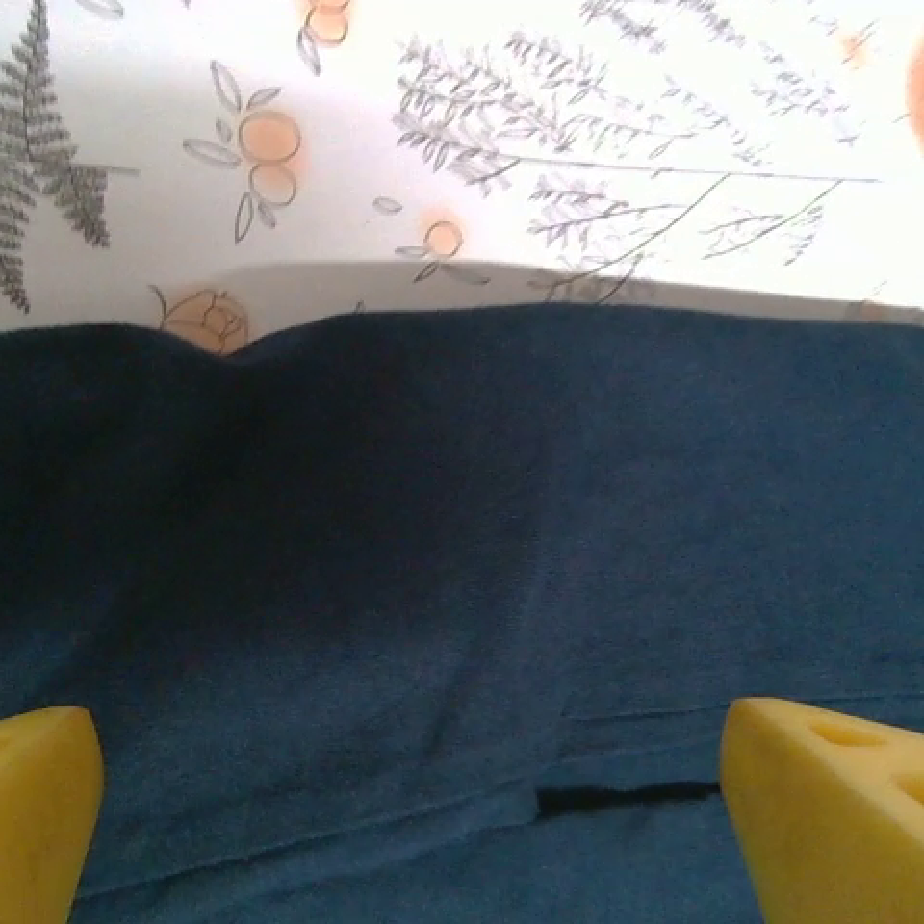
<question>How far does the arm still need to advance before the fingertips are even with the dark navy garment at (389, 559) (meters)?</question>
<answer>0.049 m.</answer>
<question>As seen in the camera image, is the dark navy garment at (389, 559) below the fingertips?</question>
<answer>No.</answer>
